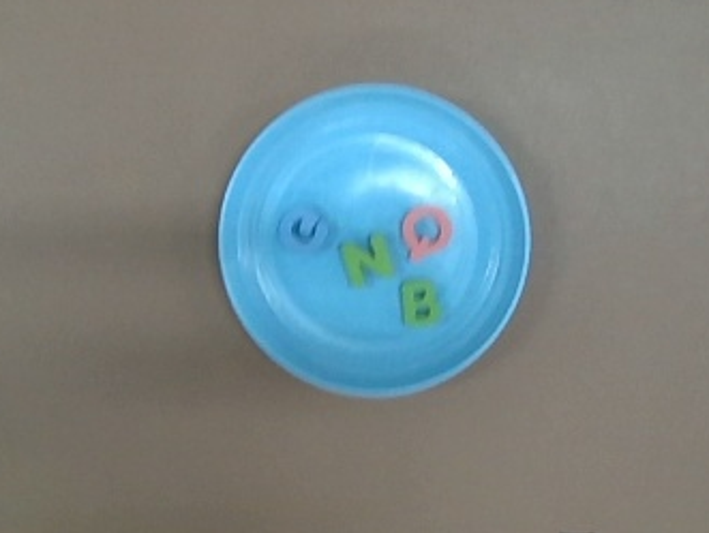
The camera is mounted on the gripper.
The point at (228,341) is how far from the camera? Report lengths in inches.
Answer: 22.3 inches
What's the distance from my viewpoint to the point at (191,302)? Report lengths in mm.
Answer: 565 millimetres
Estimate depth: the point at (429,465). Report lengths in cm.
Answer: 56.4 centimetres
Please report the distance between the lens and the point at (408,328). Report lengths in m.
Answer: 0.546 metres
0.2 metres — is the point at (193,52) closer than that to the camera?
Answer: nope
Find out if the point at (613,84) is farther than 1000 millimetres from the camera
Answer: nope
